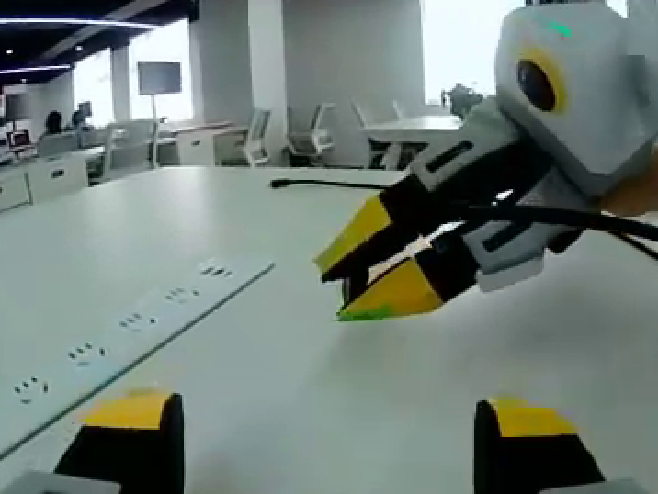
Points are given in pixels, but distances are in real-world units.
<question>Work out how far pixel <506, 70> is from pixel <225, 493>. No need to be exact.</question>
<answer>About 206 mm, straight-line.</answer>
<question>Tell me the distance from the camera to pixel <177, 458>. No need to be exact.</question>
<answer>It's 83 mm away.</answer>
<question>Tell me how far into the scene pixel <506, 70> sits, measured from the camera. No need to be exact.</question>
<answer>Its depth is about 145 mm.</answer>
